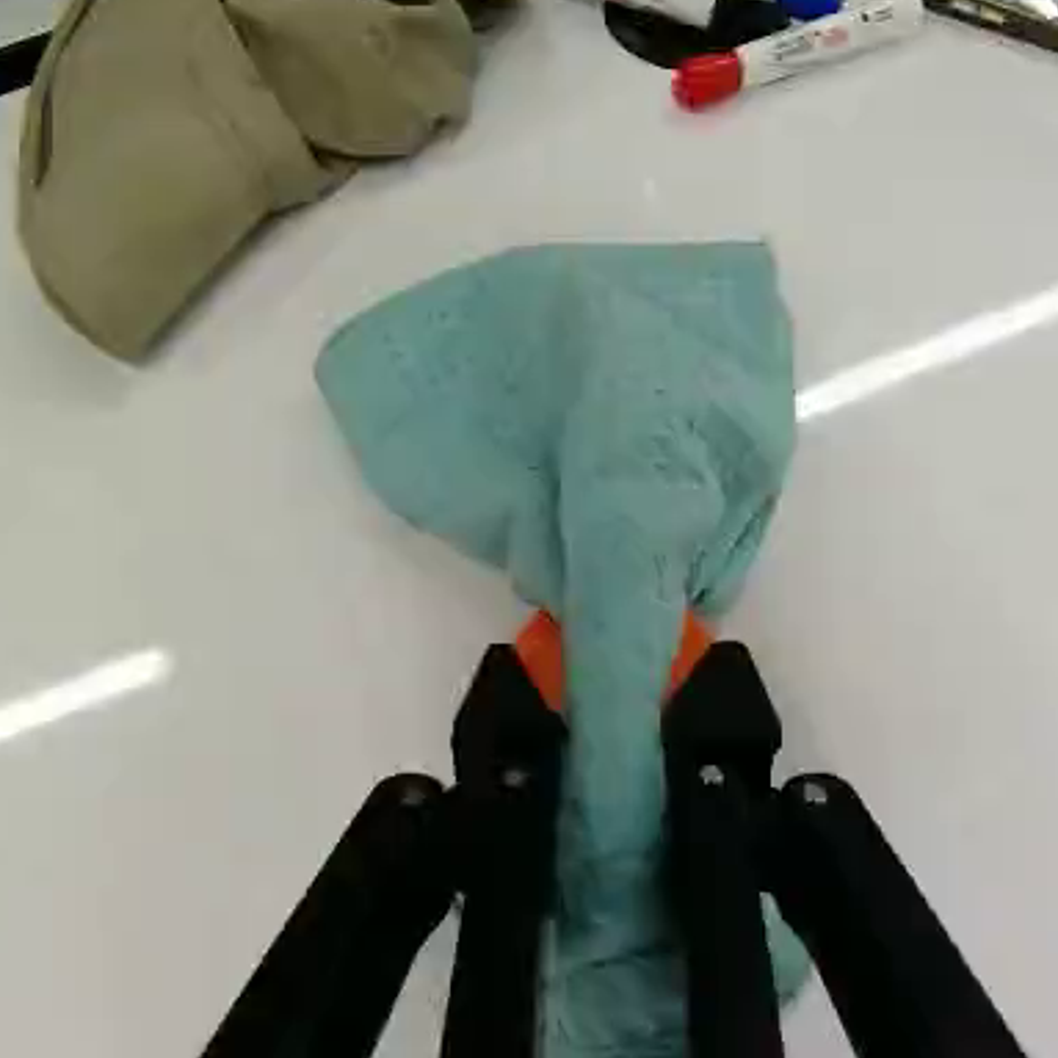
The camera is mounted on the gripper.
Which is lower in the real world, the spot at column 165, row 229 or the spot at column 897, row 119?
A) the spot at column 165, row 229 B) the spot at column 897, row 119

B

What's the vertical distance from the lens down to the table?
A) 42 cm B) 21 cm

B

